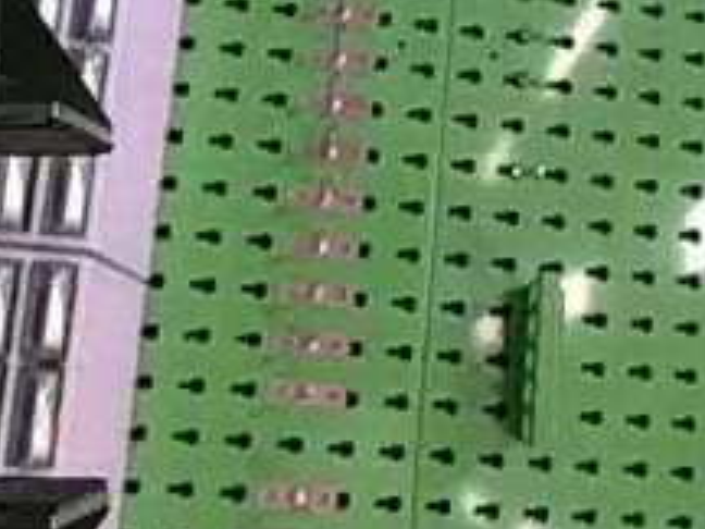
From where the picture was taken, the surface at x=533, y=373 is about 25.2 in away.
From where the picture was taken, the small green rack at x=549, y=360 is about 24.8 in away.
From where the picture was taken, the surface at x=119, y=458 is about 25.9 in away.
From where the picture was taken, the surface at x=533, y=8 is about 30.4 in away.
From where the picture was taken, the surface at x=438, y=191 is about 29.0 in away.
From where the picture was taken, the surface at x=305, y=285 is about 28.1 in away.
